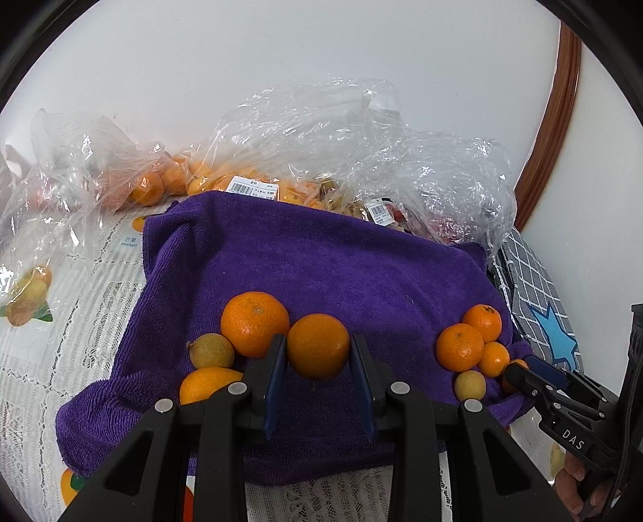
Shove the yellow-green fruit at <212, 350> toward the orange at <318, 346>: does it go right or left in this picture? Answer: Right
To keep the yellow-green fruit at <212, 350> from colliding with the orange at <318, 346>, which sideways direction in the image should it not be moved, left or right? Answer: Right
